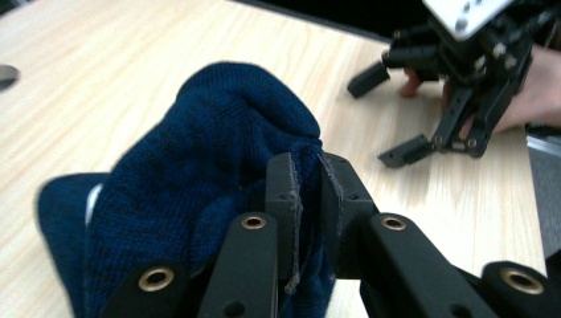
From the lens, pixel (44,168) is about 9.1 inches away.
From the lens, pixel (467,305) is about 1.8 inches away.
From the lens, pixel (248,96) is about 4.6 inches away.
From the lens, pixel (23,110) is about 10.4 inches away.
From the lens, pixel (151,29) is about 13.6 inches away.
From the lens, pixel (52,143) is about 9.7 inches away.
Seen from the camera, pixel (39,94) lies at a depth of 10.9 inches.
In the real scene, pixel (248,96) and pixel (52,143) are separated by 8.9 inches, point to point.
